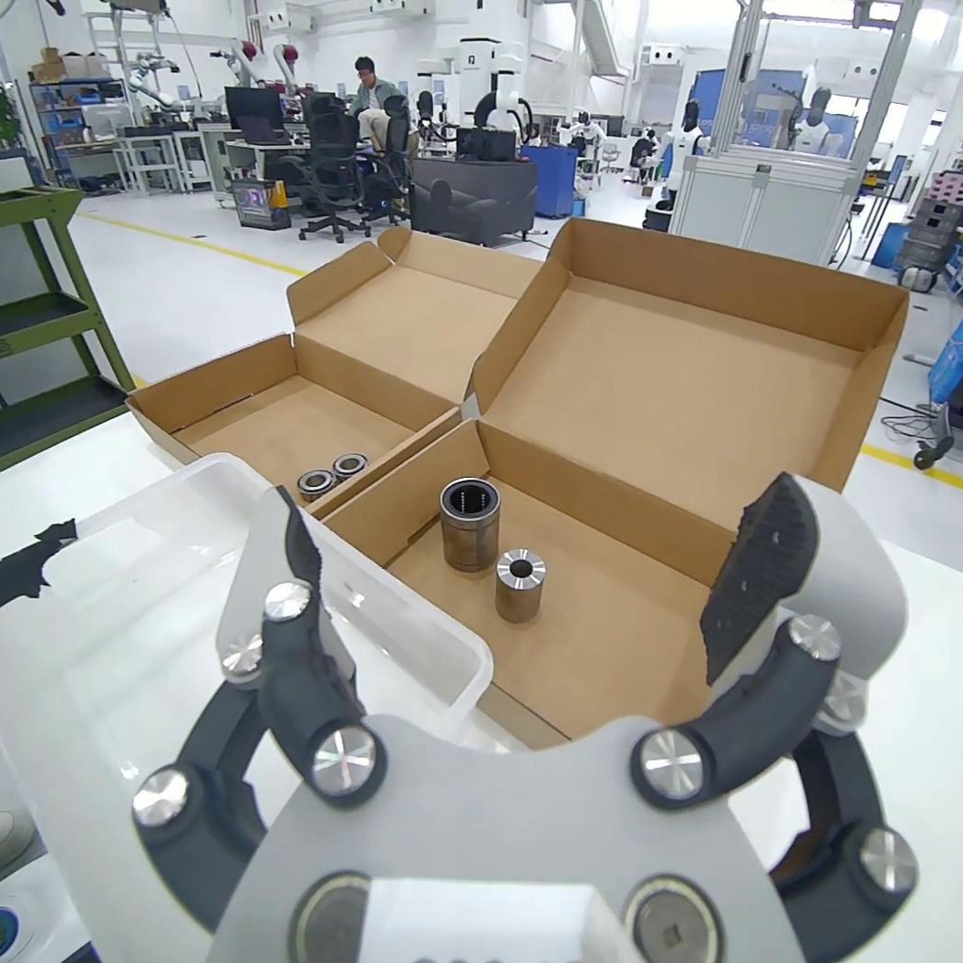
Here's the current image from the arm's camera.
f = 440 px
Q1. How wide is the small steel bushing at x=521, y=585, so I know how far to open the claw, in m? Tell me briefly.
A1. The small steel bushing at x=521, y=585 has a width of 0.036m.

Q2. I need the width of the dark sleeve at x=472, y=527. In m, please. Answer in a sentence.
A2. The width across the dark sleeve at x=472, y=527 works out to 0.047m.

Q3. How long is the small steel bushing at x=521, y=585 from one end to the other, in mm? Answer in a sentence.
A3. The longest side of the small steel bushing at x=521, y=585 is approximately 63mm.

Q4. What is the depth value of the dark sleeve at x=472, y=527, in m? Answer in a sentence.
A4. From the viewpoint of this photo, the dark sleeve at x=472, y=527 is 0.356m away.

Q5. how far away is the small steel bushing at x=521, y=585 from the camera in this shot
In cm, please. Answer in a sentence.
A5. Along the camera's viewing axis, the small steel bushing at x=521, y=585 is 32.8cm out.

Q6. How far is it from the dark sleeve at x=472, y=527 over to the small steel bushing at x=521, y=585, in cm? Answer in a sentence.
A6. The dark sleeve at x=472, y=527 and the small steel bushing at x=521, y=585 sit about 6.3cm from each other.

